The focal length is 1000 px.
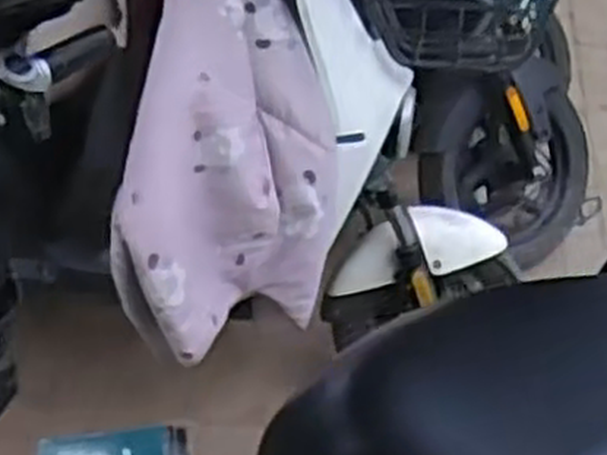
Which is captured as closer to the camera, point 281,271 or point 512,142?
point 281,271

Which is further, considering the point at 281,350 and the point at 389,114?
the point at 281,350

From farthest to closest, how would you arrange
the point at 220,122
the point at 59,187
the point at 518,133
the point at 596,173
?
the point at 596,173, the point at 518,133, the point at 59,187, the point at 220,122

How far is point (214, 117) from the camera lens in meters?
1.33

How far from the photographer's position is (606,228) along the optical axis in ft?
7.09

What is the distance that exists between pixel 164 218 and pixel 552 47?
1.17 metres

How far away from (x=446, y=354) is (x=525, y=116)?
2.892ft

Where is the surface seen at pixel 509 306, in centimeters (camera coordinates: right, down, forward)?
(23.6, 9.1, 114.8)

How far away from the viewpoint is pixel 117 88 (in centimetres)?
141.1

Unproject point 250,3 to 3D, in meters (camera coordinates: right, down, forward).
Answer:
(-0.076, -0.320, 1.444)

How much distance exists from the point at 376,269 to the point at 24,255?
1.975ft

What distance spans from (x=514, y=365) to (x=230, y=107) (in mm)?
511

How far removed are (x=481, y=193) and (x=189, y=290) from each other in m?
0.90

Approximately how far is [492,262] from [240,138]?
544 millimetres

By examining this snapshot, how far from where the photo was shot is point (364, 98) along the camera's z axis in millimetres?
1513

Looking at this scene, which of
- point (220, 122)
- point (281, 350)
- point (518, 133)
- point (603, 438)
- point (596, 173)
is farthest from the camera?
point (596, 173)

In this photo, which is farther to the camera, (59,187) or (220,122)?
(59,187)

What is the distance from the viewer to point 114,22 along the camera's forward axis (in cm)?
143.4

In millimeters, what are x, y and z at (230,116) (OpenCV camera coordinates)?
(-98, -148, 1338)

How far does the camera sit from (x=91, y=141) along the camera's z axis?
1.42m

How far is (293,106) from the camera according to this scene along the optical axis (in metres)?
1.43

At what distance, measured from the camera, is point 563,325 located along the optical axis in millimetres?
1102

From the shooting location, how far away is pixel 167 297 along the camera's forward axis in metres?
1.33
